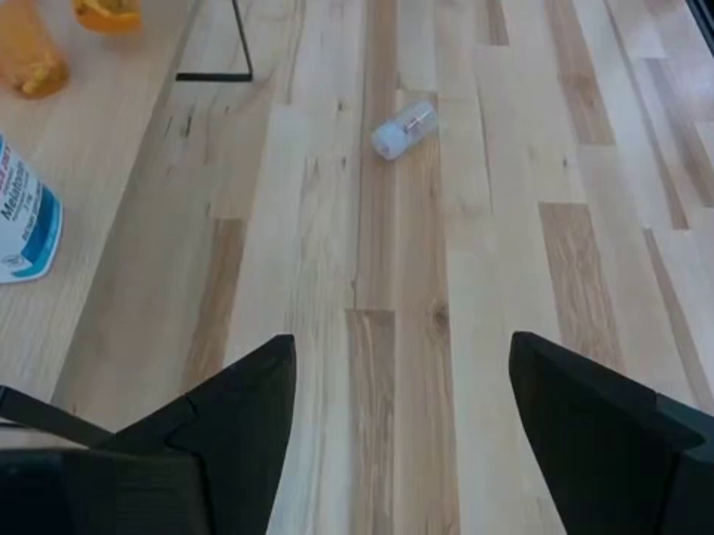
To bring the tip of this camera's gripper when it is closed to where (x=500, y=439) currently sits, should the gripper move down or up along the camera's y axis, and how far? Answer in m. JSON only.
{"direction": "down", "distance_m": 0.102}

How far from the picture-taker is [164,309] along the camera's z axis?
392 mm

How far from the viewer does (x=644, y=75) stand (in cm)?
53.3

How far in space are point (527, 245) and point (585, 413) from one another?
36.7 cm

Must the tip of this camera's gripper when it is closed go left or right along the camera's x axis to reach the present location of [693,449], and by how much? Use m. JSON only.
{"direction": "right", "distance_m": 0.030}

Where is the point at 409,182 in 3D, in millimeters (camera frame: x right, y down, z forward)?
(50, -81, 458)

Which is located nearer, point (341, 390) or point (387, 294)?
point (341, 390)

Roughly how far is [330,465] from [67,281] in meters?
0.205

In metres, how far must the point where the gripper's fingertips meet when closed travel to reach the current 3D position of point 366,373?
0.263

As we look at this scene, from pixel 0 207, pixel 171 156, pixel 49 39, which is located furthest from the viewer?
pixel 171 156

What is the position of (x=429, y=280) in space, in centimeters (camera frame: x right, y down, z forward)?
(6.1, 1.1, 40.5)

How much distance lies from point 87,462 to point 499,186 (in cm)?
45.4

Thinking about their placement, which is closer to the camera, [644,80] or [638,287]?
[638,287]

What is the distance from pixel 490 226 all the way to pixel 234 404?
0.390 metres

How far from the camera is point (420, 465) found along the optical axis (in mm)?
332

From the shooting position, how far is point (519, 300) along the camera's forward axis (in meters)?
0.395

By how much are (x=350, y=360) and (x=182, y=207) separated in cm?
21.4

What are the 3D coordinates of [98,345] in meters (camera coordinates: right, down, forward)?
(-0.203, 0.061, 0.377)

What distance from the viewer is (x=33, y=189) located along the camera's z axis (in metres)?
0.227

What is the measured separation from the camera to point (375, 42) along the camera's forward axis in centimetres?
56.1

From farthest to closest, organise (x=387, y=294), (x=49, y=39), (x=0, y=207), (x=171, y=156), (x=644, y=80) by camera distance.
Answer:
(x=644, y=80) → (x=171, y=156) → (x=387, y=294) → (x=49, y=39) → (x=0, y=207)

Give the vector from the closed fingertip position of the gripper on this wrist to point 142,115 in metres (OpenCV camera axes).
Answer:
(-0.142, -0.113, 0.185)

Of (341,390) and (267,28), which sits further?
(267,28)

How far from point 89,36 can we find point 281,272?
21.9 centimetres

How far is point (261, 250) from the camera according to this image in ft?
1.377

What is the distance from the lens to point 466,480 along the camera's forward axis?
0.327m

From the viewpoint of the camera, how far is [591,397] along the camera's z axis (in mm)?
74
